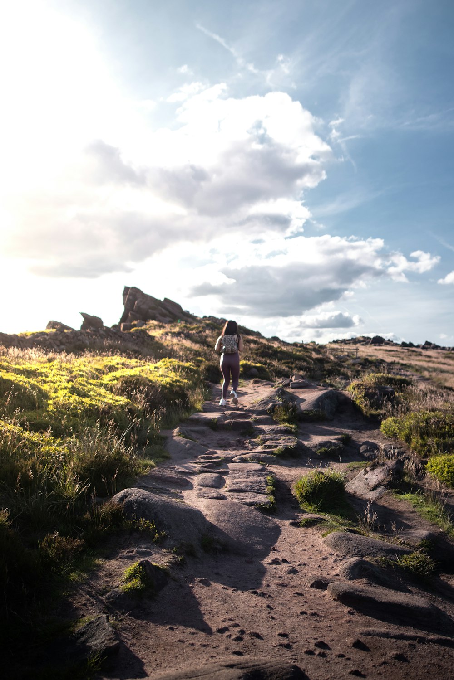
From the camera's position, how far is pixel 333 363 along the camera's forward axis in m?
31.0

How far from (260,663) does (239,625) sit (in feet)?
2.22

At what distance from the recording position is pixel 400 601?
393 cm

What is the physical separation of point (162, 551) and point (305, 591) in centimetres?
160

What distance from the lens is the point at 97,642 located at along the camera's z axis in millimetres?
3047

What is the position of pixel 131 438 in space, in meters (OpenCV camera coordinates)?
(-2.03, 2.11, 8.70)

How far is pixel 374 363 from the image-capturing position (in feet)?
120

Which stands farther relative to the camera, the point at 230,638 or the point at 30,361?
the point at 30,361

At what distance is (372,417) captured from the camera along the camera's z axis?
1231 centimetres

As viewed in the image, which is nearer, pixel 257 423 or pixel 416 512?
pixel 416 512

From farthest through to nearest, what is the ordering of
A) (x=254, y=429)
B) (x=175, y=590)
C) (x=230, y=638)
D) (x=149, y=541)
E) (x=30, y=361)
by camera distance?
(x=30, y=361) → (x=254, y=429) → (x=149, y=541) → (x=175, y=590) → (x=230, y=638)

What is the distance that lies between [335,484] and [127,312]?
42.4m

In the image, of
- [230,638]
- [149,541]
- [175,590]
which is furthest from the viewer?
[149,541]

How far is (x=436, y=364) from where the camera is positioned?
48.7 metres

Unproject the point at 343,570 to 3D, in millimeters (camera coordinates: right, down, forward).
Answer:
(1306, 2574, 4555)

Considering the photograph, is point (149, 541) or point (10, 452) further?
point (10, 452)

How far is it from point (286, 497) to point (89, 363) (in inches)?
481

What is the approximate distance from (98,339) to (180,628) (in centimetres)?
2396

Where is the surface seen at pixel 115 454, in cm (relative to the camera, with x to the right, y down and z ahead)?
(-182, 187, 661)

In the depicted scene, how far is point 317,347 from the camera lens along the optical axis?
54844 mm

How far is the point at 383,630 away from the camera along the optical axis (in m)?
3.58

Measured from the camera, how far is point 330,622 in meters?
3.74

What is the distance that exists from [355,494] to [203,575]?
3870 mm
